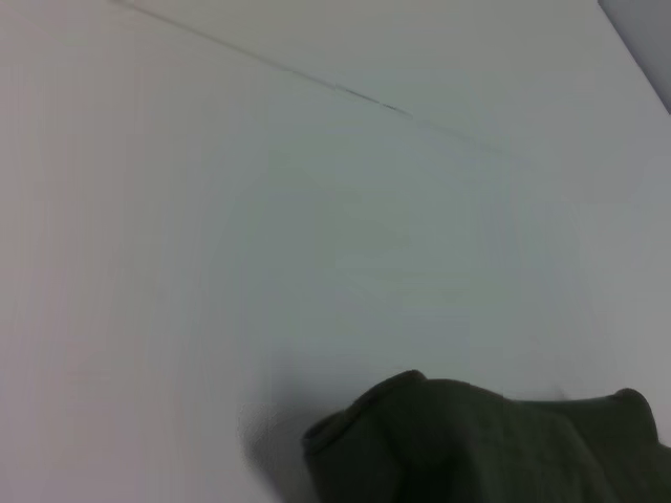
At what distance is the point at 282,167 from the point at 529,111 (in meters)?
0.307

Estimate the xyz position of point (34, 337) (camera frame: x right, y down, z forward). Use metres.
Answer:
(-0.080, 0.022, 0.176)

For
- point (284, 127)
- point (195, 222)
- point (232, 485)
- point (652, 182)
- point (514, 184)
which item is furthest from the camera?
point (652, 182)

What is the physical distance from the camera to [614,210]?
1.686 ft

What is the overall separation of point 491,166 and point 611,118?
30.6cm

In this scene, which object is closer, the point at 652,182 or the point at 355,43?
the point at 355,43

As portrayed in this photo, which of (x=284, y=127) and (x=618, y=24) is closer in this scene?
(x=284, y=127)

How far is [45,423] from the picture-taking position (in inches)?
6.53

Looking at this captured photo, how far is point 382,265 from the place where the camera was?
28.8 centimetres

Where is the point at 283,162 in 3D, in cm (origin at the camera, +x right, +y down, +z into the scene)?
(-2.0, -4.2, 28.5)

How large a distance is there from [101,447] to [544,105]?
0.486 metres

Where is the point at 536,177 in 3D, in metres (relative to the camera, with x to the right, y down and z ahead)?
(0.146, -0.055, 0.452)

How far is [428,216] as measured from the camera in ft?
1.102

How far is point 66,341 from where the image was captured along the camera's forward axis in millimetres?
181

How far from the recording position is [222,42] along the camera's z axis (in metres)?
0.307

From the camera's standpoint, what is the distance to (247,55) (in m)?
0.314

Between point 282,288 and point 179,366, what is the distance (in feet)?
0.188

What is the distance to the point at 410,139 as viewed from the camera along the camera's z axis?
37.0cm

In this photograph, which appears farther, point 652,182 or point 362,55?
point 652,182

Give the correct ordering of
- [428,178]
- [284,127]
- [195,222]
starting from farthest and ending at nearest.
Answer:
[428,178] → [284,127] → [195,222]

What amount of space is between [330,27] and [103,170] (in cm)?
21.0

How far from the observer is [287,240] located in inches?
10.19

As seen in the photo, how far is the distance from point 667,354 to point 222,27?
0.344m
